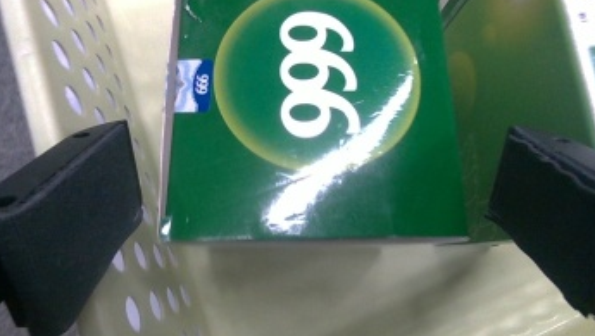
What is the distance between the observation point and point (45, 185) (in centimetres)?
6.0

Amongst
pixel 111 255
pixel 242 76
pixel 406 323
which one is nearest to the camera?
pixel 111 255

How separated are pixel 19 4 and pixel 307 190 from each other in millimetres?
95

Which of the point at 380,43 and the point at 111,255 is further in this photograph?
the point at 380,43

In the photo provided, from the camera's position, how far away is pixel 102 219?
74mm

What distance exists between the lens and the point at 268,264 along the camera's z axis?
162 millimetres

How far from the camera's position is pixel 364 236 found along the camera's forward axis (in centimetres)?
8.8

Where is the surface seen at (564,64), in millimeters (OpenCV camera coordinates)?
(65, -25, 93)

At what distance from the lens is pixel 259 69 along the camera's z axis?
10.0 cm

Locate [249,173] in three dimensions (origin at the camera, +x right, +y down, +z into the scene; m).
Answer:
(-0.012, 0.001, 0.092)

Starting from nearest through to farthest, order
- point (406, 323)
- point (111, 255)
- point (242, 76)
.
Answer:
point (111, 255) → point (242, 76) → point (406, 323)

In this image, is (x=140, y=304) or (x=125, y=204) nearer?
(x=125, y=204)

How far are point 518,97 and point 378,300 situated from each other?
0.323 feet

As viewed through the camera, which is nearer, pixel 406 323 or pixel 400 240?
pixel 400 240

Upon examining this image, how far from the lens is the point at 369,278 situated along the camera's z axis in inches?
6.46

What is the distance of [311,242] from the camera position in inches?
3.51

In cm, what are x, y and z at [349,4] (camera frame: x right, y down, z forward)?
(1.4, -4.6, 10.6)

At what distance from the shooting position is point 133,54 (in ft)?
0.598

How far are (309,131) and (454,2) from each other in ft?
0.290

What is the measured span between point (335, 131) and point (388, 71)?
23mm

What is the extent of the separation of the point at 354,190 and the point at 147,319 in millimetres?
68

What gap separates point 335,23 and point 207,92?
4.0 cm

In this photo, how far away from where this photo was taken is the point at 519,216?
0.081 m
